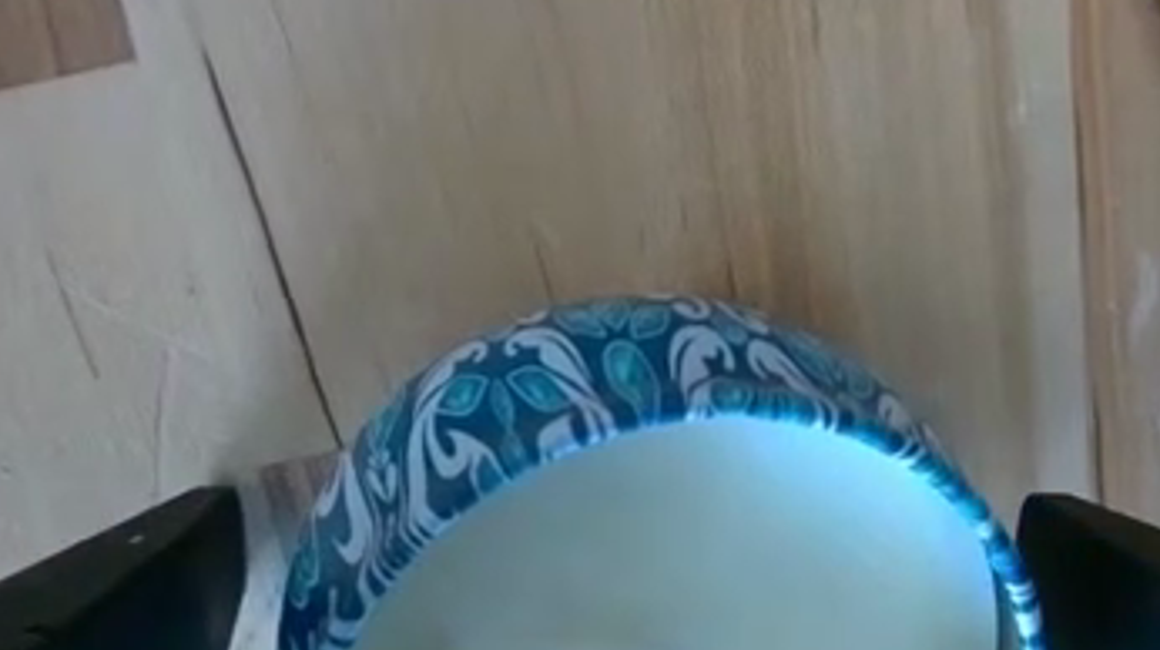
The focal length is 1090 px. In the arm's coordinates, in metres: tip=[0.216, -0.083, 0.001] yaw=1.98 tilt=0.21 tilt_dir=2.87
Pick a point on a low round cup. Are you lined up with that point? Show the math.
Low round cup: at (615, 366)
Going straight down, the gripper lands at: (637, 564)
Error right in the image ≈ -0.008 m
Error up in the image ≈ 0.025 m
Image right, in the arm's axes = (cos(yaw), sin(yaw)) = (cos(1.98), sin(1.98)) = (-0.398, 0.917)
Image up, in the arm's axes = (-sin(yaw), cos(yaw)) = (-0.917, -0.398)
Move = error right × image right + error up × image up = -0.008 × (-0.398, 0.917) + 0.025 × (-0.917, -0.398) = (-0.020, -0.017) m
Goal = tip + move = (0.216, -0.083) + (-0.020, -0.017) = (0.196, -0.100) m
Distance to move = √((-0.020)² + (-0.017)²) = 0.026 m
Lined up (within 0.02 m)? 0.026 ≥ 0.02, so no
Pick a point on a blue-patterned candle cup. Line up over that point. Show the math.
Blue-patterned candle cup: at (658, 638)
Going straight down, the gripper lands at: (637, 564)
Error right in the image ≈ -0.001 m
Error up in the image ≈ -0.001 m
Image right, in the arm's axes = (cos(yaw), sin(yaw)) = (cos(1.98), sin(1.98)) = (-0.398, 0.917)
Image up, in the arm's axes = (-sin(yaw), cos(yaw)) = (-0.917, -0.398)
Move = error right × image right + error up × image up = -0.001 × (-0.398, 0.917) + (-0.001) × (-0.917, -0.398) = (0.001, -0.001) m
Goal = tip + move = (0.216, -0.083) + (0.001, -0.001) = (0.217, -0.084) m
Distance to move = √(0.001² + (-0.001)²) = 0.001 m
Already lined up (within 0.02 m)? 0.001 < 0.02, so yes
